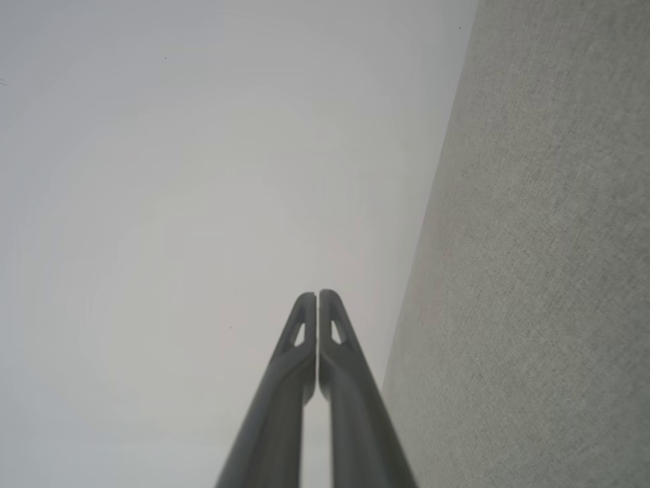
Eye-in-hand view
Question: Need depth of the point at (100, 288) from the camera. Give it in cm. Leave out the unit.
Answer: 53.9

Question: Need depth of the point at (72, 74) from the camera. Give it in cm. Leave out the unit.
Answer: 39.3

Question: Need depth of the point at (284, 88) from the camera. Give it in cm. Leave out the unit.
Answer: 43.8

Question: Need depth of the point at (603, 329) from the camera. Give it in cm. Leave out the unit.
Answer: 15.2

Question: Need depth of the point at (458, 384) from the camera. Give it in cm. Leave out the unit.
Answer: 28.1

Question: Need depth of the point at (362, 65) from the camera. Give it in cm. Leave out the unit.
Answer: 44.3

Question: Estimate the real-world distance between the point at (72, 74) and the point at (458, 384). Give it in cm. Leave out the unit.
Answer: 55.1

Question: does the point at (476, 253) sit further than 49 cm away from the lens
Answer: No

